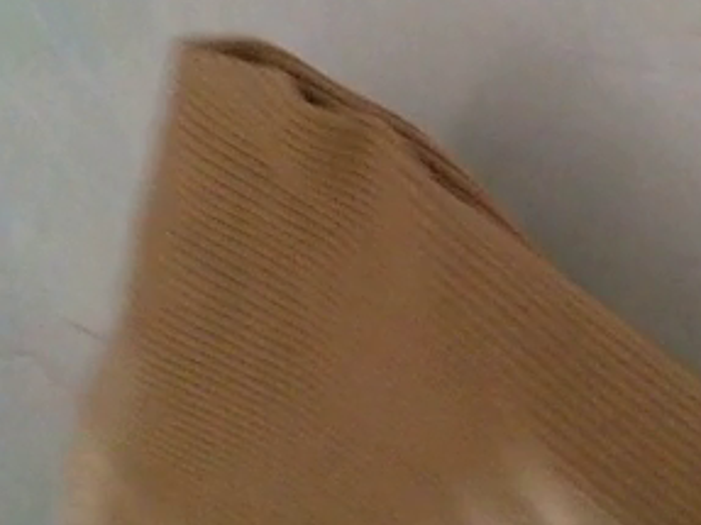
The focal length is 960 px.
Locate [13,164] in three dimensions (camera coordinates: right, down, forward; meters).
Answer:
(-0.075, -0.022, 0.226)

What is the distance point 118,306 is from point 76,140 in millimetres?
36

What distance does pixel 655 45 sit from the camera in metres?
0.13

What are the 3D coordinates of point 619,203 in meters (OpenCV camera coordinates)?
(0.040, -0.009, 0.140)

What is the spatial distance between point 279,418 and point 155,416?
29 millimetres

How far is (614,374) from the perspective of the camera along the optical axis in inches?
5.05

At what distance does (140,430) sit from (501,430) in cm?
7.7

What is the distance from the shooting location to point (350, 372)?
0.505 feet

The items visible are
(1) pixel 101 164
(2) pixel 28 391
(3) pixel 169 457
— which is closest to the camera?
(3) pixel 169 457

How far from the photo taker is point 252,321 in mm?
163

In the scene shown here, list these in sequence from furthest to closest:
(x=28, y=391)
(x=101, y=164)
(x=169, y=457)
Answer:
1. (x=28, y=391)
2. (x=101, y=164)
3. (x=169, y=457)

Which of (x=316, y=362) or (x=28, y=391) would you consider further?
(x=28, y=391)

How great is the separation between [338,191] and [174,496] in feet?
0.24

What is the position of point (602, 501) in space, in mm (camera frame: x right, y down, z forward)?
(35, 33, 130)

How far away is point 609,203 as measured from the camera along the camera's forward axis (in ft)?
0.46

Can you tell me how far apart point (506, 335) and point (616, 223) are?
2.5 centimetres

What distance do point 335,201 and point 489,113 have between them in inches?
1.10

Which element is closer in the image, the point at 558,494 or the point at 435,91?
the point at 558,494

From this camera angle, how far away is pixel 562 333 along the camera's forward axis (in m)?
0.13

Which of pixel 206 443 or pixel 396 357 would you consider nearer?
pixel 396 357

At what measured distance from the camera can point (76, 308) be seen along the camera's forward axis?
0.22 m

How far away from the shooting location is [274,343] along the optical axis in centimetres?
16.1

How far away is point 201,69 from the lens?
15.8 cm
